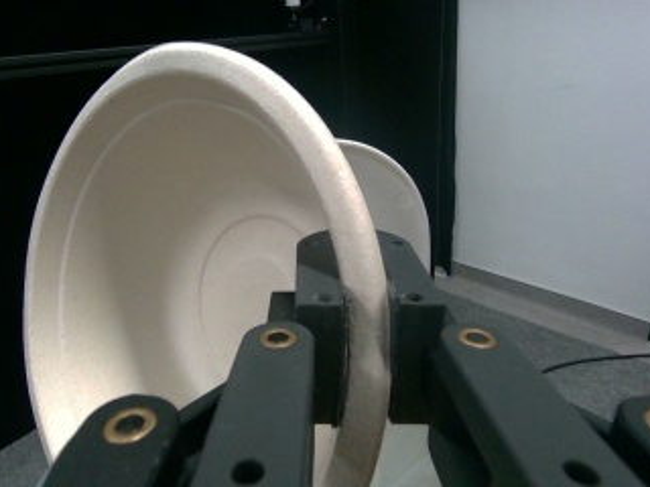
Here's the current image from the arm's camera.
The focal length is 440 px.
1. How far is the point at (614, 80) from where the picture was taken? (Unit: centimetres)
131.5 cm
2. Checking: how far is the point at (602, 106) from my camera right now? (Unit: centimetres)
135.9 cm
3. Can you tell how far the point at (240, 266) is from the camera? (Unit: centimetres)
18.8 cm
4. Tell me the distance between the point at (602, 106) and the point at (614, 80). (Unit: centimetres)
7.8 cm
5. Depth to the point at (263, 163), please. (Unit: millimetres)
168 mm
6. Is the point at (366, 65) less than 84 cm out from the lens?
no
